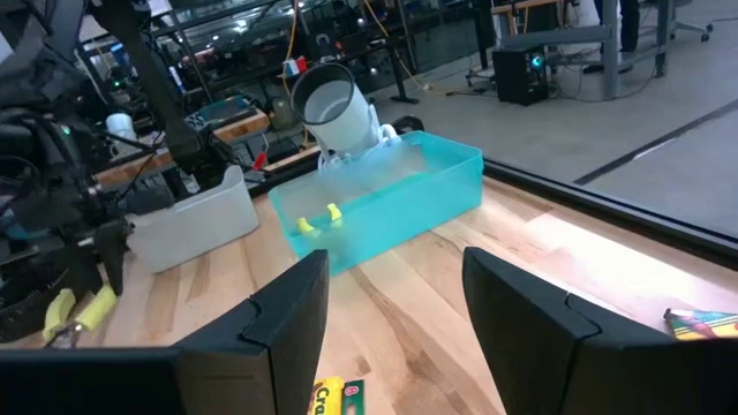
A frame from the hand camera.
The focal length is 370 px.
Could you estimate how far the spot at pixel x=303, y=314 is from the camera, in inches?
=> 3.0in
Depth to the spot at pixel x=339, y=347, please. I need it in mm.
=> 331mm
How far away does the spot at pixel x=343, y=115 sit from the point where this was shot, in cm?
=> 55.5cm
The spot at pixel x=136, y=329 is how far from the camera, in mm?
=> 450mm
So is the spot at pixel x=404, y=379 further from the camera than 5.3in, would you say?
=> yes
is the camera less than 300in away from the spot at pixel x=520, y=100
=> yes
